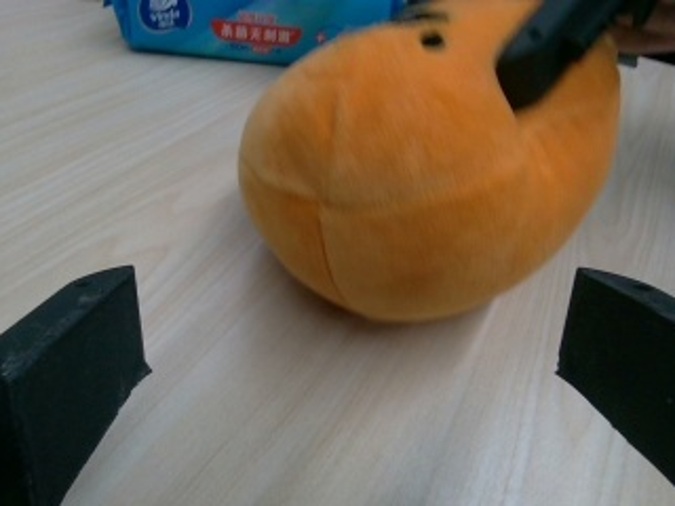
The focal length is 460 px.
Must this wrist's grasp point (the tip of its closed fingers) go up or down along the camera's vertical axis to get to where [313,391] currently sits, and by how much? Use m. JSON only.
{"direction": "down", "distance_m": 0.039}

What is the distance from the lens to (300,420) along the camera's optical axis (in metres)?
0.146

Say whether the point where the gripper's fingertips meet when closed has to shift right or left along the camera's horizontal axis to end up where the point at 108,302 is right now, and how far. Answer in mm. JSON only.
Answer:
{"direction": "left", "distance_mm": 42}

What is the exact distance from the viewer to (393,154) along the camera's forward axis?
12.5cm

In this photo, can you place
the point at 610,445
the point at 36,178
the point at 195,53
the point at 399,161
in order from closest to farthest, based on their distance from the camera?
the point at 399,161 < the point at 610,445 < the point at 36,178 < the point at 195,53

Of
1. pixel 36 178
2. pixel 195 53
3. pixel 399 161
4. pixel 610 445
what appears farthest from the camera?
pixel 195 53

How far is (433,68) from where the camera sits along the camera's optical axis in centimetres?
12.6

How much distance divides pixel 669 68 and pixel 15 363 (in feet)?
1.795

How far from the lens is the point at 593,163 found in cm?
14.7

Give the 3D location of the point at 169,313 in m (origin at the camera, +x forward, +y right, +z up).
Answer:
(0.167, -0.063, -0.022)

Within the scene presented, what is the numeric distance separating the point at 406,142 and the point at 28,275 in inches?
5.92

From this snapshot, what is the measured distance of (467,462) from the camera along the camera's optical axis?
0.473 ft

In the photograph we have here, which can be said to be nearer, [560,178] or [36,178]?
[560,178]

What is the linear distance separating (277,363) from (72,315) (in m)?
0.098

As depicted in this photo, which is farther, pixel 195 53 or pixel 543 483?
pixel 195 53

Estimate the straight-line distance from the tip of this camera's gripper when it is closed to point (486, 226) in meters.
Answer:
0.046

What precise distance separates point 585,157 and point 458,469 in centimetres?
10.3

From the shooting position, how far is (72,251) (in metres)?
0.181

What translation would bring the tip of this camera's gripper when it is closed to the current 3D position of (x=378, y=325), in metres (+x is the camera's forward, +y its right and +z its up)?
(0.063, 0.013, -0.020)

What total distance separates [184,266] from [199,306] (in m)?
0.022

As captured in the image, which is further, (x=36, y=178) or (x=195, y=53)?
(x=195, y=53)

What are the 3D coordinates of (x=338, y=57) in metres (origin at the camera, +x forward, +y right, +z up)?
(0.120, 0.000, 0.051)

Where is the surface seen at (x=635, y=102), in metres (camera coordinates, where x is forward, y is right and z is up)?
(0.371, 0.233, 0.118)

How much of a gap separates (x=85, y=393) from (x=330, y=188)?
3.22 inches

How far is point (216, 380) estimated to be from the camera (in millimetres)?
151

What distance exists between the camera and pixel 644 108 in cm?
36.4

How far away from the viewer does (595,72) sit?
14.8 cm
